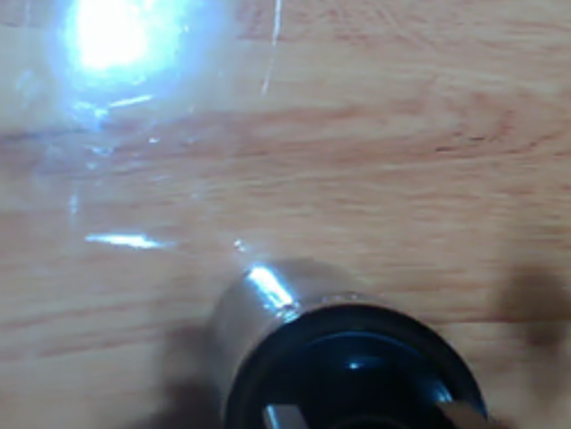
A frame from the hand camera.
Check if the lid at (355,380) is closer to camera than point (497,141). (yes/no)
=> Yes.
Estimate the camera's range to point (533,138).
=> About 372 mm.
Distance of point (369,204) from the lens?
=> About 366 mm.
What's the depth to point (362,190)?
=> About 365 mm.
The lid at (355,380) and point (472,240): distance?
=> About 136 mm.
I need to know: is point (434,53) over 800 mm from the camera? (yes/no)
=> No.
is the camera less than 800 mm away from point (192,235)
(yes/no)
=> Yes.
